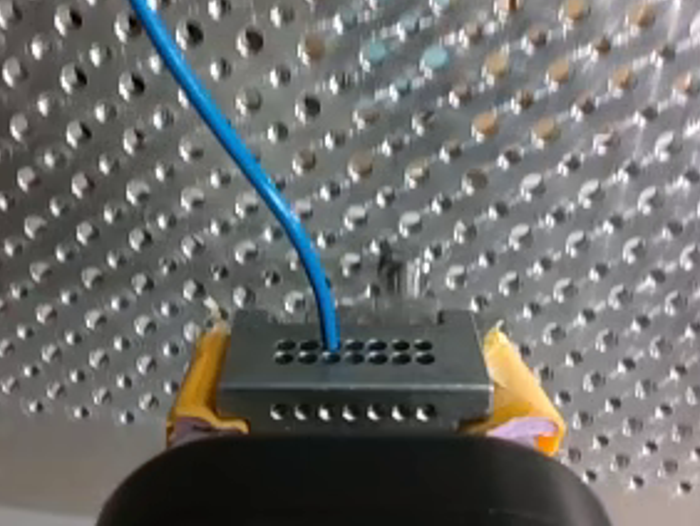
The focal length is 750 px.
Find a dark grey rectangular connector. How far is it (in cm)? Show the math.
Pixel: (403, 383)
Edges: (224, 370), (485, 370)
Apparent span = 485 - 224 = 261 px
Real span: about 4.3 cm
Depth = focal length * real span / apparent span = 750 * 4.3 / 261 = 12.4 cm
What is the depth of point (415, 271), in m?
0.276
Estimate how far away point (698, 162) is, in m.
0.252
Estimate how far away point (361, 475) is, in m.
0.086
